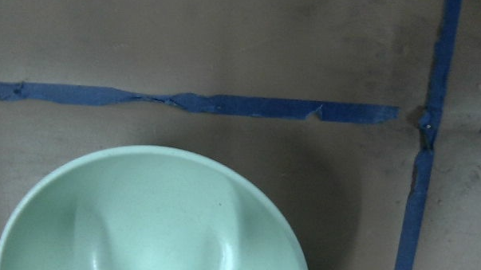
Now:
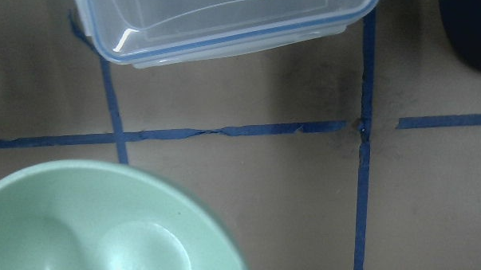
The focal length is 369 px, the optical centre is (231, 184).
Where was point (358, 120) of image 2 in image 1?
[420, 109]
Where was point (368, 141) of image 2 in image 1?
[431, 149]
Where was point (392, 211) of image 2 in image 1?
out of view
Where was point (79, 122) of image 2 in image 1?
out of view
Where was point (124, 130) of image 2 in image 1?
out of view
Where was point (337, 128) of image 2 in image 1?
[381, 119]
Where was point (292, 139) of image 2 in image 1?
[299, 131]
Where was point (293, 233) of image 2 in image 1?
out of view
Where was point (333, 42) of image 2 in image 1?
out of view
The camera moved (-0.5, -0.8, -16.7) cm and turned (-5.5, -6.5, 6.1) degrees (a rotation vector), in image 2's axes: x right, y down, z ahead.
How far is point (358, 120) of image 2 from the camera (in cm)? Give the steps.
Same point in image 1: (420, 109)
Lens distortion: small
Corrected for the turn = (420, 109) rotated by (5.5, 6.5, -6.1) degrees = (471, 40)
Parallax in x = 471 - 358 = 113 px
Pixels from centre = 471 - 231 = 240 px
Depth = (focal length × move right - pixels from centre × move ahead) / parallax = (369 × (-0.5) - 240 × (-16.7)) / 113 = (-184.5 - (-4008)) / 113 = 3823.5 / 113 = 33.8 cm
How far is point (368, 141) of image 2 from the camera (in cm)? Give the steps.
Same point in image 1: (431, 149)
Lens distortion: small
Corrected for the turn = (431, 149) rotated by (5.5, 6.5, -6.1) degrees = (486, 83)
Parallax in x = 486 - 368 = 118 px
Pixels from centre = 486 - 231 = 255 px
Depth = (focal length × move right - pixels from centre × move ahead) / parallax = (369 × (-0.5) - 255 × (-16.7)) / 118 = (-184.5 - (-4258.5)) / 118 = 4074 / 118 = 34.5 cm
